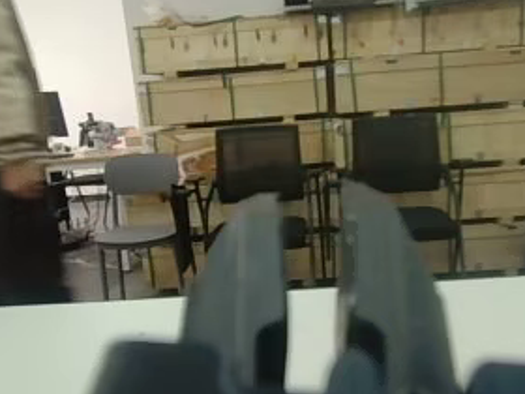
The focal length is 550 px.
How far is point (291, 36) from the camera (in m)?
2.821
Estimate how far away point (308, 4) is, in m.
2.726
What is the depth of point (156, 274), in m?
2.978
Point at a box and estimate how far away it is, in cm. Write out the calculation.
Pixel: (479, 77)
Endpoints: (494, 50), (497, 101)
Size in pixels = sqrt((497 - 494)^2 + (101 - 50)^2) = 51 px
Physical size: about 23.9 cm
Distance = focal length * physical size / size in pixels = 550 * 23.9 / 51 = 257.7 cm
